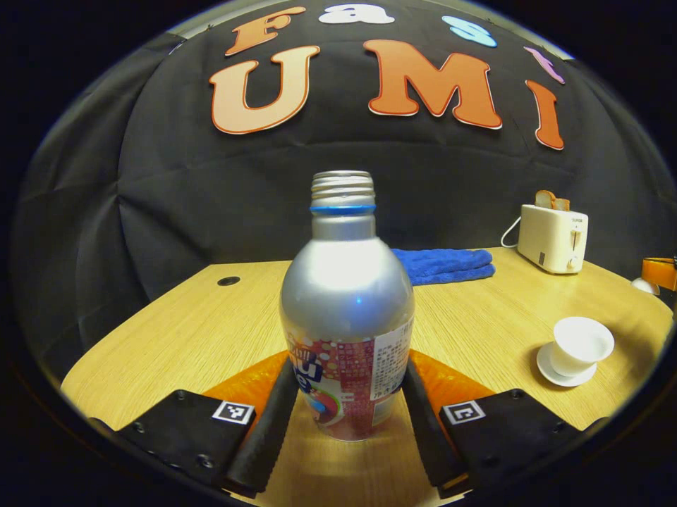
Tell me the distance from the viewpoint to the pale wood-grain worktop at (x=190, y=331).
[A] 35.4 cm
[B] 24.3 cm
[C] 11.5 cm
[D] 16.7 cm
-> B
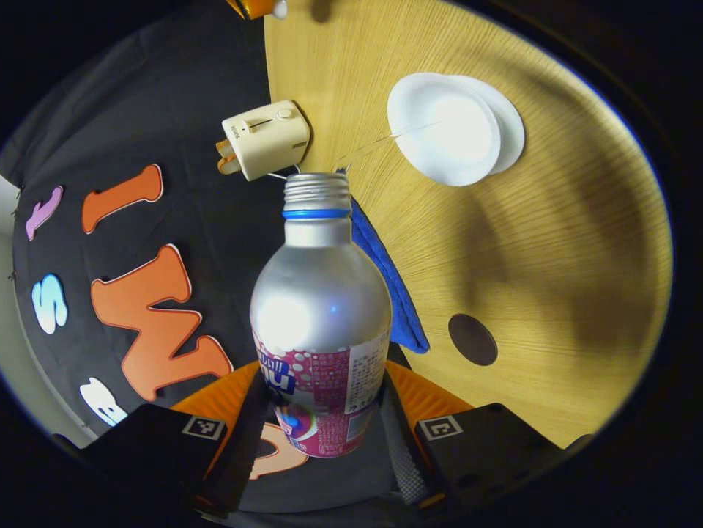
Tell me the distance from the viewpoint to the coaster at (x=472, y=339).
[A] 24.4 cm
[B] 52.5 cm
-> A
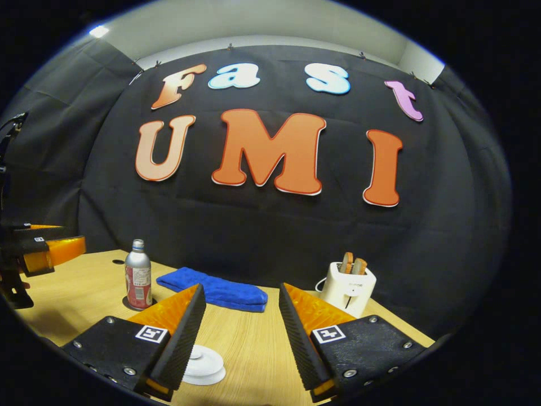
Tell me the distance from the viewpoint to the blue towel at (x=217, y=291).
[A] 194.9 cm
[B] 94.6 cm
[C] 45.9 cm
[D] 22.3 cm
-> C
